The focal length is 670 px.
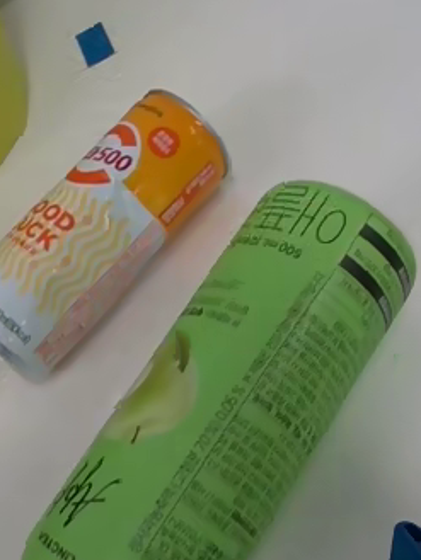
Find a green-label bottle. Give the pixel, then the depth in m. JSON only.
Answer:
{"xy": [227, 422], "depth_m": 0.196}

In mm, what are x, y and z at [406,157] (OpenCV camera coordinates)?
(85, -53, 311)

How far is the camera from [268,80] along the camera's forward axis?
364mm

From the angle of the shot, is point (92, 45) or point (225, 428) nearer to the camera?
point (225, 428)

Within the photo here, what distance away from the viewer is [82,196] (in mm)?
278

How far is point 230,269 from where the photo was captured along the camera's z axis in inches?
8.91

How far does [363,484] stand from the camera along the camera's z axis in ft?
0.772

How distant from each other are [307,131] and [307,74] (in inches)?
1.59

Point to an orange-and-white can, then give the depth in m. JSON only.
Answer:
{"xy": [91, 237], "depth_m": 0.276}

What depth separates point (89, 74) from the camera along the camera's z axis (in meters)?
0.414

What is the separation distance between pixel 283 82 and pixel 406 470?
0.212 metres

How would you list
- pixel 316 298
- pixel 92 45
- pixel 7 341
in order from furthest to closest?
pixel 92 45
pixel 7 341
pixel 316 298

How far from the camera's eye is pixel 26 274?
0.874 feet

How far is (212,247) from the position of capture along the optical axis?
1.027ft

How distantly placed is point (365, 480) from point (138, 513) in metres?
0.091

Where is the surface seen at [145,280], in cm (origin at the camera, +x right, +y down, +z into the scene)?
(-3.1, 0.0, 31.4)

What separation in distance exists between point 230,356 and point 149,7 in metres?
0.301

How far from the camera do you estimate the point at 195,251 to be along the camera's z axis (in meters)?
0.315

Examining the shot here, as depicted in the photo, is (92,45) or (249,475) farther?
(92,45)
